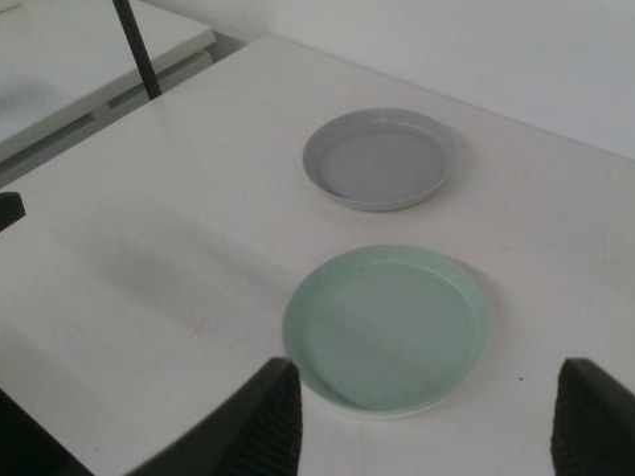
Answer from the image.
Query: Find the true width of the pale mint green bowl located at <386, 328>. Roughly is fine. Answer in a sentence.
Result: Measured across, the pale mint green bowl located at <386, 328> comes to 18 centimetres.
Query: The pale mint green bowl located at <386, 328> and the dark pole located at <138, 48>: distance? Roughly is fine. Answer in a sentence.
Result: The 3D distance between the pale mint green bowl located at <386, 328> and the dark pole comes to 57 centimetres.
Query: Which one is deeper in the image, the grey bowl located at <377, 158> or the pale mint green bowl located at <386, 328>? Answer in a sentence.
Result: Between the grey bowl located at <377, 158> and the pale mint green bowl located at <386, 328>, the one that lies farther from the camera is the grey bowl.
